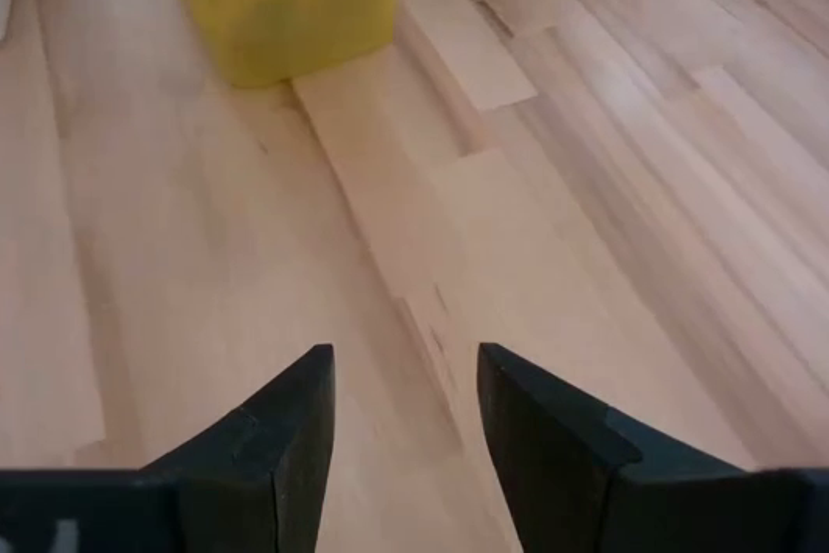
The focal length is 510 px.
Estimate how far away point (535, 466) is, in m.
0.08
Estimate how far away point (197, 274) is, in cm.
24.6
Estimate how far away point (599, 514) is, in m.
0.06
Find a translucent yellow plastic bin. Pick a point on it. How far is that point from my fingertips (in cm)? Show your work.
Where the fingertips would meet: pixel (413, 361), depth ≈ 10.9 cm
Translucent yellow plastic bin: pixel (279, 33), depth ≈ 28.2 cm
Forward = object depth − fingertip depth = 28.2 − 10.9 = 17.3 cm
Right of the fingertips ≈ -5.8 cm
Down from the fingertips ≈ -15.4 cm
Total distance = √(forward² + right² + down²) = √(17.3² + (-5.8)² + (-15.4)²) = 23.9 cm
